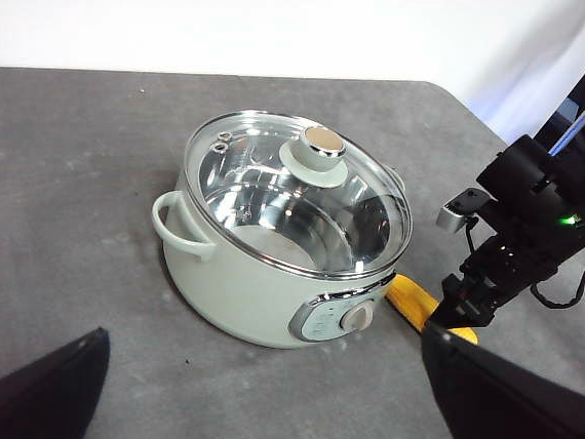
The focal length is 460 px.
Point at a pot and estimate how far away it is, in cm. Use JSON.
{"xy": [284, 233], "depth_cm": 59.3}
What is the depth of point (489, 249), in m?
0.46
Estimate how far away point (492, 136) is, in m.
1.02
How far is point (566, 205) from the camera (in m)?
0.40
